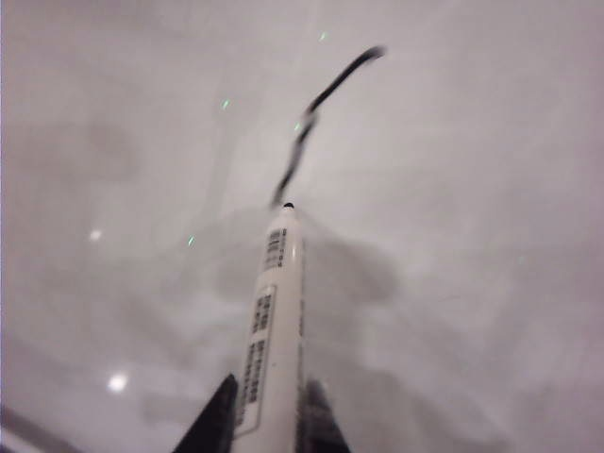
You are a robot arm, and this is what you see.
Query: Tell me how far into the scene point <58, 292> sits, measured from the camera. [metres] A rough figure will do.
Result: Approximately 0.24 m.
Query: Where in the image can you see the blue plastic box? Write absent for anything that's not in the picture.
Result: absent
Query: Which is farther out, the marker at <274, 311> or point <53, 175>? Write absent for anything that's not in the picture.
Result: Point <53, 175>.
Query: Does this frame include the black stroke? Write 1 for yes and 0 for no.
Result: 1
